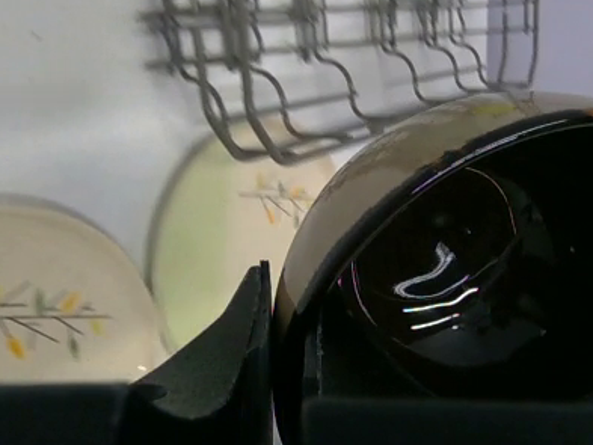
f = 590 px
[request] how far away is the spot at [163, 379] from the camera in this shot
Tell me briefly.
[reply] Roughly 8.1 cm.
[request] How far off is the spot at [112, 273] from the spot at [97, 316]? Tell me briefly.
[reply] Straight line: 2.7 cm.
[request] If you stretched a string from the spot at [285, 36] straight to the spot at [163, 379], how long would it be? Tell me briefly.
[reply] roughly 41.4 cm
[request] Depth to the spot at [174, 65], please. Answer in a sentence.
[reply] It's about 38.3 cm away.
[request] Okay, the spot at [285, 36] versus the spot at [97, 316]: which one's closer to the camera? Answer in a sentence.
[reply] Pretty sure it's the spot at [97, 316].
[request] distance from camera to the spot at [112, 273]? Tell me briefly.
[reply] 37.0 cm or so.
